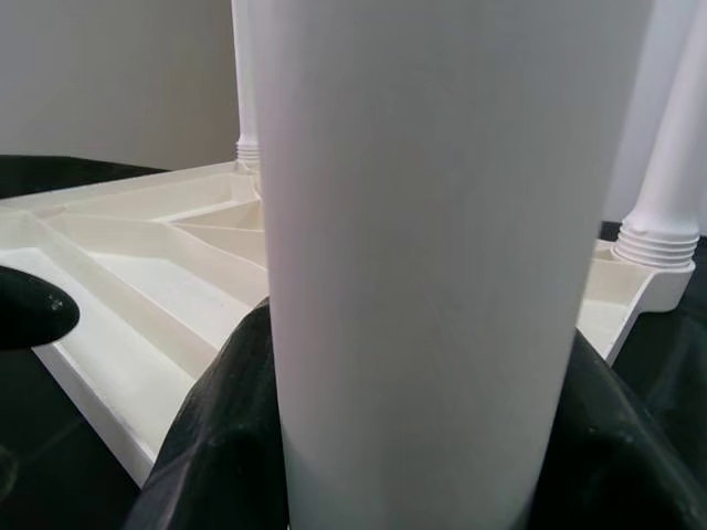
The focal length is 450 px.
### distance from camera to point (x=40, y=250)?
14 in

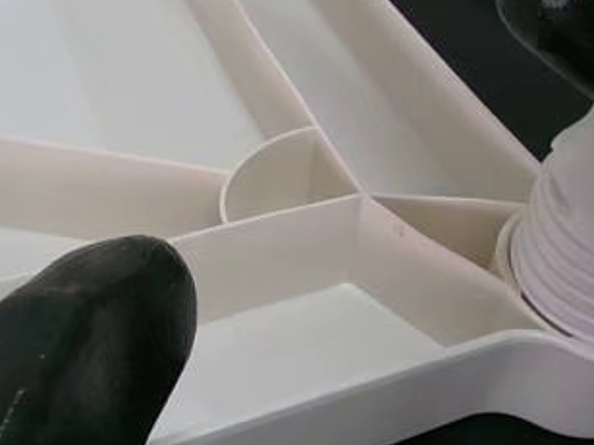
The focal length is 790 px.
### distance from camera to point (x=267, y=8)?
12 in

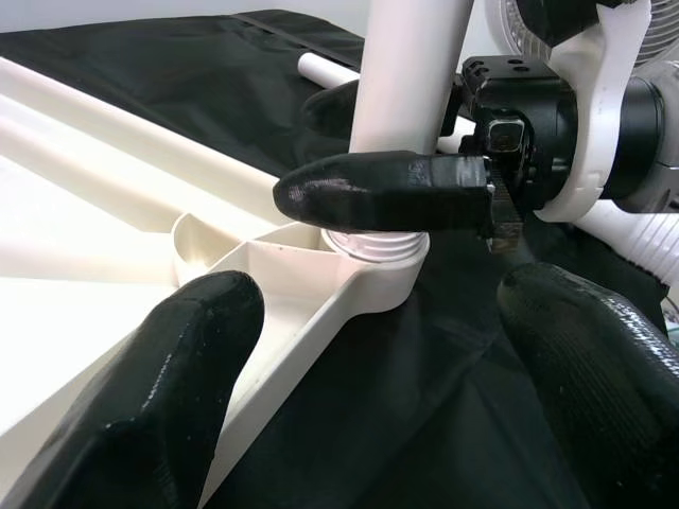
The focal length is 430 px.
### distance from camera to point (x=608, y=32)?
5 in

